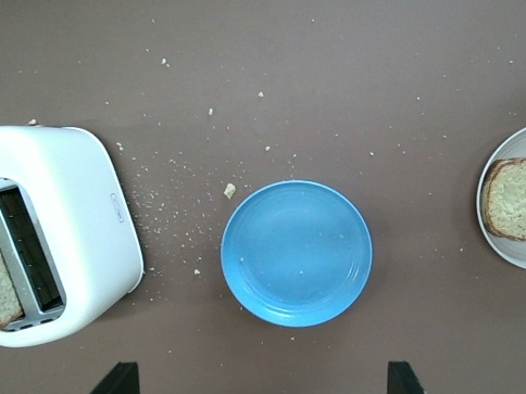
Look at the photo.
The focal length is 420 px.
Input: Which lateral side of the blue plate at pixel x=298, y=253, as seen in the photo, are the fingertips on?
Output: left
Input: Toward the blue plate at pixel x=298, y=253: must the white toaster at pixel x=71, y=218 shift left or right in the frame?
Output: right
Input: do the fingertips undershoot the blue plate at pixel x=298, y=253 when the gripper goes 20 cm forward? Yes or no?
Output: yes
Input: In the photo, which way is toward the white toaster at pixel x=71, y=218 for the gripper, vertically speaking?
Output: up
